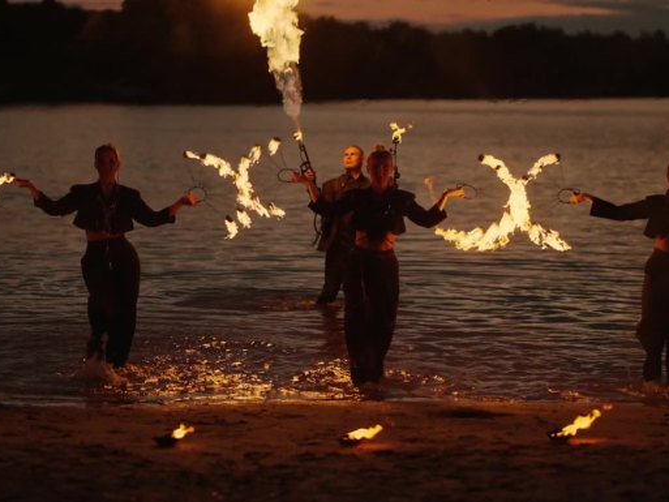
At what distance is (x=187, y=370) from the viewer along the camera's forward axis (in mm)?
13488

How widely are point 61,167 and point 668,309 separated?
177 feet

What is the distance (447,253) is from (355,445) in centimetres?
1671

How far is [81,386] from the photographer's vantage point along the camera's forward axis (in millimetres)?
12487

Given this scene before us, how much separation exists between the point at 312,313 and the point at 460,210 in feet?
76.4

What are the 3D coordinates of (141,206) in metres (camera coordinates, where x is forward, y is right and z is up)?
(12.17, -1.58, 0.36)

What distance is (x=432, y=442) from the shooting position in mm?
9597

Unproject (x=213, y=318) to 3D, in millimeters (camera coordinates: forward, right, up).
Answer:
(17169, -1403, -784)

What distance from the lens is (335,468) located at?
28.8 ft

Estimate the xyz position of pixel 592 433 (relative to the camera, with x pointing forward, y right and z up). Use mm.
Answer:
(9931, 1731, -1224)

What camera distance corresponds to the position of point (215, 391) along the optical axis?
41.1 feet

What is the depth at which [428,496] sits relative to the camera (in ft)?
26.7

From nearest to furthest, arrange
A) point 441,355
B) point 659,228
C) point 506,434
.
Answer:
1. point 506,434
2. point 659,228
3. point 441,355

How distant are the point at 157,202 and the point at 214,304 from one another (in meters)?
25.8

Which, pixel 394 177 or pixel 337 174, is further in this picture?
pixel 337 174

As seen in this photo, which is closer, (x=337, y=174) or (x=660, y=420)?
(x=660, y=420)

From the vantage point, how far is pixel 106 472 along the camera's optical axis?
8558 mm

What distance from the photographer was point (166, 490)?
8.19 meters

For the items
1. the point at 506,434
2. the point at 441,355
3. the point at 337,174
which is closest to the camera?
the point at 506,434

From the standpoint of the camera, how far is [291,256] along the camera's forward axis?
2573cm

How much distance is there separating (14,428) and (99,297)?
243cm

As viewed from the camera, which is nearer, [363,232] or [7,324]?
[363,232]

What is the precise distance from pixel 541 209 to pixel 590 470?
32.7 m
